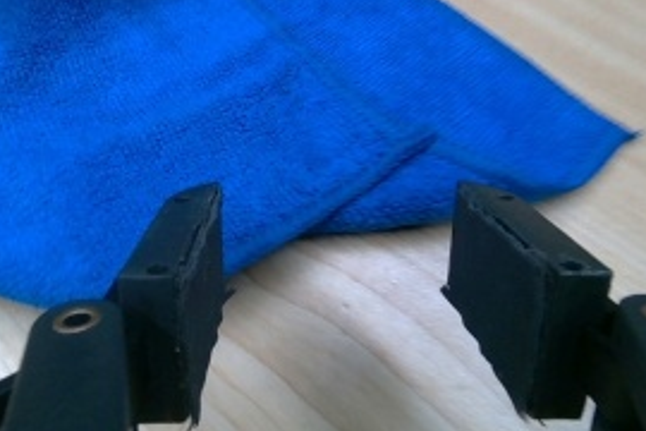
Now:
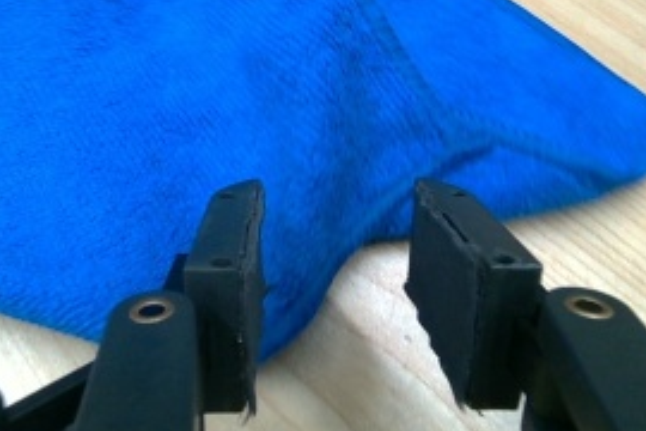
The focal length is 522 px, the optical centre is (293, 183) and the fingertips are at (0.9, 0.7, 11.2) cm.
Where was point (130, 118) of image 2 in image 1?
[73, 114]
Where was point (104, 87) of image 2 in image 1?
[55, 86]
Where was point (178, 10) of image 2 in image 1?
[134, 22]
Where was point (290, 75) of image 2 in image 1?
[237, 89]
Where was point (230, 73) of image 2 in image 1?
[175, 80]
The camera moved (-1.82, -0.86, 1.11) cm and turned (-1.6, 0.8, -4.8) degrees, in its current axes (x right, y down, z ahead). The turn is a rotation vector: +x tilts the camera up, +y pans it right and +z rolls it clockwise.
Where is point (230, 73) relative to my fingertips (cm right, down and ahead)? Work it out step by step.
In image 1: (175, 80)
Lens distortion: small
Corrected for the turn = (175, 80) rotated by (1.6, -0.8, 4.8) degrees = (176, 54)
Disparity in x = 176 - 230 = -54 px
Pixels from centre = 176 - 293 = -117 px
Depth = (focal length × move right - pixels from centre × move ahead) / disparity = (522 × (-1.82) - (-117) × 1.11) / (-54) = (-950.04 - (-129.87)) / (-54) = -820.17 / (-54) = 15.2 cm
Right of the camera = (x - centre x) × depth / focal length = (230 - 293) × 15.2 / 522 = -1.8 cm
Down from the camera = (y - centre y) × depth / focal length = (73 - 183) × 15.2 / 522 = -3.2 cm
From the fingertips = (right, down, depth) - fingertips = (-1.8, -3.2, 15.2) - (0.9, 0.7, 11.2) = (-2.7, -3.9, 4.0) cm
Between the fingers? no
